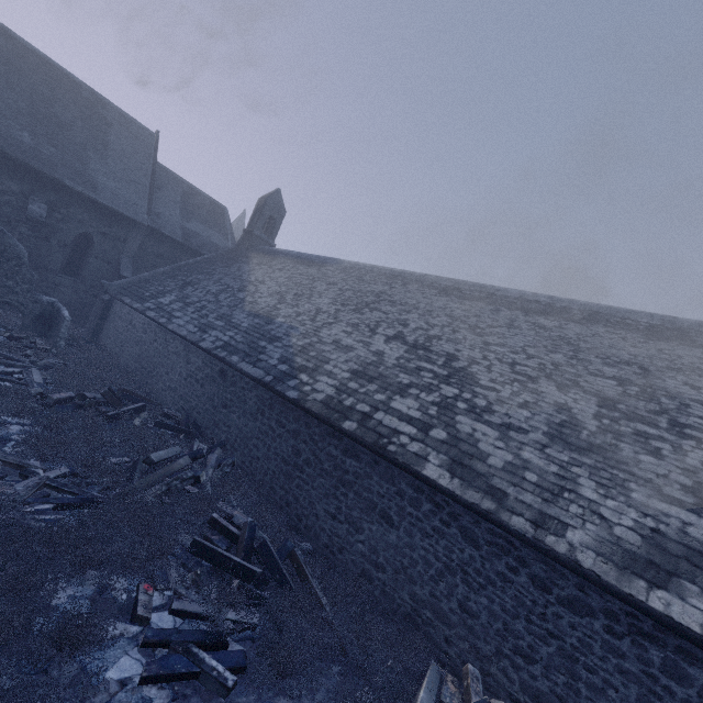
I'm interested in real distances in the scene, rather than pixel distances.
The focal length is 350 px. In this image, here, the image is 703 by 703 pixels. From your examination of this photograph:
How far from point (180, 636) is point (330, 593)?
2521 millimetres

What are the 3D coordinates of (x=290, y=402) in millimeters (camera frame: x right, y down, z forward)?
(-1580, 1324, 9109)

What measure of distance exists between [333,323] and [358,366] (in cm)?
295

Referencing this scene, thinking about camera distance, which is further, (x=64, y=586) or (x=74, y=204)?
(x=74, y=204)

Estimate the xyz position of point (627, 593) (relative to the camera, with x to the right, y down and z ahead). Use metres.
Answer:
(3.67, 3.22, 4.67)

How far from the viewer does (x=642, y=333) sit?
10.3 m

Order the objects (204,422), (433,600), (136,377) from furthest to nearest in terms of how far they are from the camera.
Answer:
1. (136,377)
2. (204,422)
3. (433,600)

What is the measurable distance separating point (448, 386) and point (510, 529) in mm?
3777

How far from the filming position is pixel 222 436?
10609 millimetres

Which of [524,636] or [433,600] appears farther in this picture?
[433,600]

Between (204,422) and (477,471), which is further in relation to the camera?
(204,422)

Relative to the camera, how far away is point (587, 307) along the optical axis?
1155 centimetres

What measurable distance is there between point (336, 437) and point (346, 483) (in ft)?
3.42

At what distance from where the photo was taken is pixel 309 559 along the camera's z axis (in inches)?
274

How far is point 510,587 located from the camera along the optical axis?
5594 millimetres

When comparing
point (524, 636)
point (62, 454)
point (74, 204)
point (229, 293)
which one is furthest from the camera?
point (74, 204)

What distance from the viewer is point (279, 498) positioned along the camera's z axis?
8742 mm

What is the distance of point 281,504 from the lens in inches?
340

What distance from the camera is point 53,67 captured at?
19031 mm

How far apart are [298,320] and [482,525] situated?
9134 millimetres

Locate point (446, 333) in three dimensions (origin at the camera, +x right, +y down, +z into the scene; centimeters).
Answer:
(303, -58, 1120)

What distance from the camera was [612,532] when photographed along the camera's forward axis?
5371 mm

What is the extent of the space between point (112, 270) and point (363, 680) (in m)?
22.6
